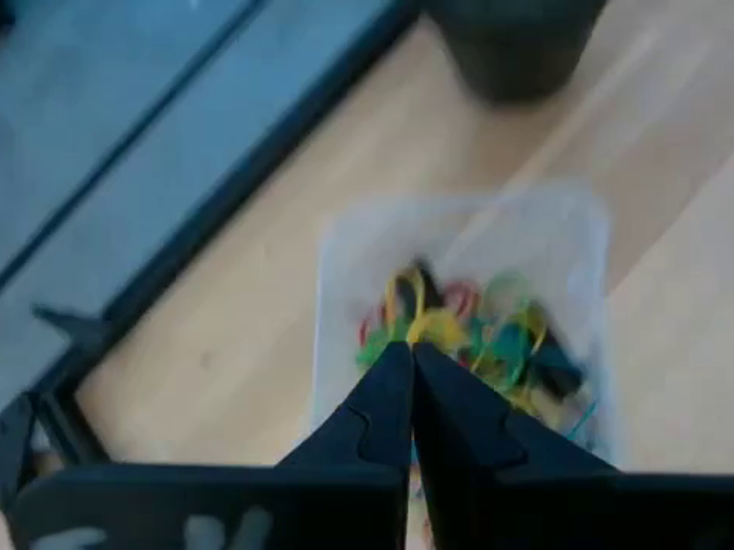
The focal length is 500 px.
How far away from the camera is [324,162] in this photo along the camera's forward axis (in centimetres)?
37.7

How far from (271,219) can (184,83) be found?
1.250m

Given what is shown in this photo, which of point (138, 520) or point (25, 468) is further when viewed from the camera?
point (25, 468)

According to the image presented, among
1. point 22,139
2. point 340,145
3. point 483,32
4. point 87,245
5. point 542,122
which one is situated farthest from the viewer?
point 22,139

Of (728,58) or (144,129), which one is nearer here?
(728,58)

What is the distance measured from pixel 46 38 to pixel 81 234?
851 mm

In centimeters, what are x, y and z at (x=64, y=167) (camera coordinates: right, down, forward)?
(-90.4, -32.3, 144.6)

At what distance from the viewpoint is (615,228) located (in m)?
0.305

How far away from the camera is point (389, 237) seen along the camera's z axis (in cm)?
34.2

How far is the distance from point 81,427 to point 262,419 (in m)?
0.138

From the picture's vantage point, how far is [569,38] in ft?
0.920

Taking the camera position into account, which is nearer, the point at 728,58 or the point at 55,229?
the point at 728,58

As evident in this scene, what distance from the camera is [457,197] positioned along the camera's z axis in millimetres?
339

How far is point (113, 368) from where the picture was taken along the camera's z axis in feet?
1.197

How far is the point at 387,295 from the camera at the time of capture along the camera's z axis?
316 mm

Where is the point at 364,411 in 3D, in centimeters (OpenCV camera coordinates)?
(0.0, 2.0, 7.3)

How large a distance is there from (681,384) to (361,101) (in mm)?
286

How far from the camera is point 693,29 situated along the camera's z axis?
33.5 cm

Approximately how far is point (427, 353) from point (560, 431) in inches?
8.25

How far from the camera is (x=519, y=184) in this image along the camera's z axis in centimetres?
33.1

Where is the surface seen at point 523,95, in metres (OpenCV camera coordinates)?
(0.103, -0.119, 0.331)

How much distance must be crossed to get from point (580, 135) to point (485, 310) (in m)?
0.137

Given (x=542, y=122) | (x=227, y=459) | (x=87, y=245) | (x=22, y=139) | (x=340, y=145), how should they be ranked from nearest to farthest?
(x=227, y=459)
(x=542, y=122)
(x=340, y=145)
(x=87, y=245)
(x=22, y=139)
